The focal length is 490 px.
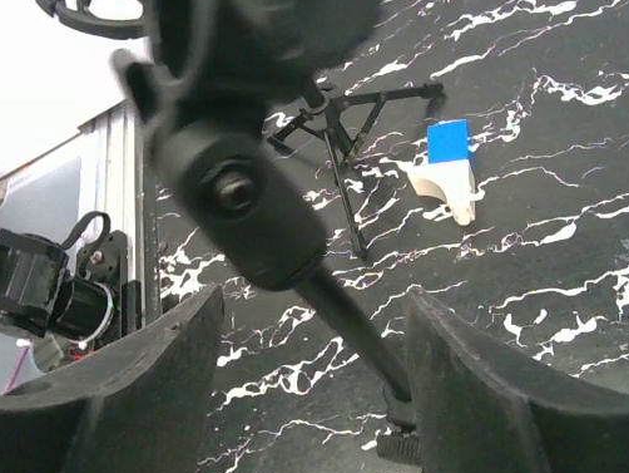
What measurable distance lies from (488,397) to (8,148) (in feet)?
2.649

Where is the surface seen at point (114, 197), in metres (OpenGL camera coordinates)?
(-0.249, 0.049, -0.611)

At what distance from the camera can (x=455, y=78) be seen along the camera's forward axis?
1.510 ft

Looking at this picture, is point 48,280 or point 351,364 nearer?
point 351,364

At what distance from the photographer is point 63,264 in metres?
0.451

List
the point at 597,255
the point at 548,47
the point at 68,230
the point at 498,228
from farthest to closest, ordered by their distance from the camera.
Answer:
the point at 68,230, the point at 548,47, the point at 498,228, the point at 597,255

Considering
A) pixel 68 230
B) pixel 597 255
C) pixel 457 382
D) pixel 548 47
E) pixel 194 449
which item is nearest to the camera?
pixel 457 382

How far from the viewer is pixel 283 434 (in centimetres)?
38.8

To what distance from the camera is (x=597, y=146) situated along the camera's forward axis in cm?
37.6

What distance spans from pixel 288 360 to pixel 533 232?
0.220 metres

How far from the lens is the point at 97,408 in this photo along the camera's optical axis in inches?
2.49

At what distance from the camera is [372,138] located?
0.474 metres

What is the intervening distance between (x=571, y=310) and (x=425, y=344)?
0.270 metres

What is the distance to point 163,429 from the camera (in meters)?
0.089

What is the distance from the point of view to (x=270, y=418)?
0.399 m

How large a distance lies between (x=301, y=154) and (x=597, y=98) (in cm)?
26.8

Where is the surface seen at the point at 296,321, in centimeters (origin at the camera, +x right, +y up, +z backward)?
(-1.6, -7.3, -42.6)

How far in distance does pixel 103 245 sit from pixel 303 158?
0.257m

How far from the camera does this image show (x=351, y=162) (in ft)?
1.517

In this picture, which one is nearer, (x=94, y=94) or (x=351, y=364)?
(x=351, y=364)

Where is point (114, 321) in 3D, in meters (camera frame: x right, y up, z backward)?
(-0.207, -0.088, -0.509)

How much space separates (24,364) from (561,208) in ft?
1.877

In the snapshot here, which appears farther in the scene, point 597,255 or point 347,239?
point 347,239
